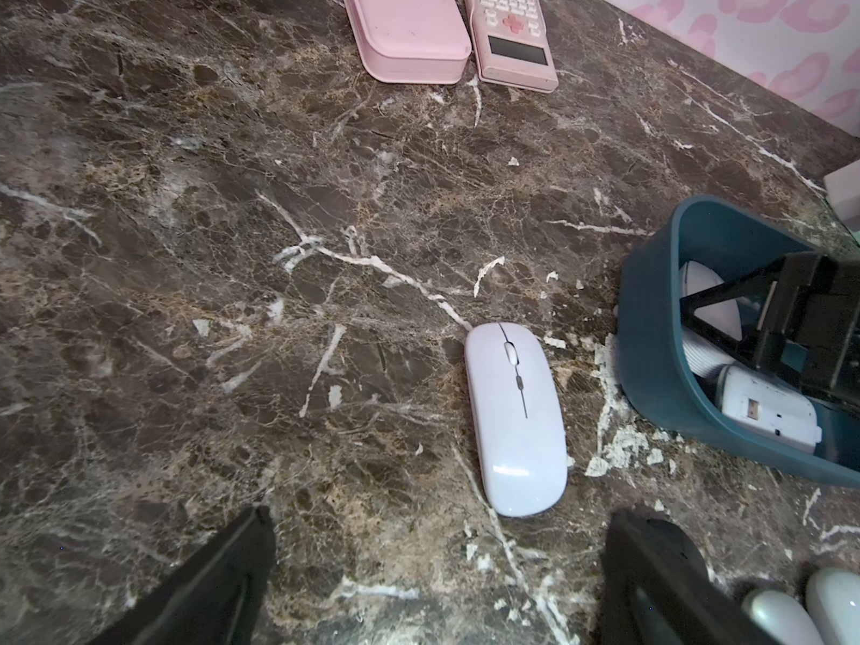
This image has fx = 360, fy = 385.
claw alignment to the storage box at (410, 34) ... left by 20mm; up by 148mm
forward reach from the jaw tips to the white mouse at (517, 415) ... 105mm
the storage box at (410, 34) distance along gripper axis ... 283mm
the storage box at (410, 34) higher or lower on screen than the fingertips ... higher
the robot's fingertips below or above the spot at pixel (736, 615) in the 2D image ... above
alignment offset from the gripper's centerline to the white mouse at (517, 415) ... right by 48mm; down by 55mm
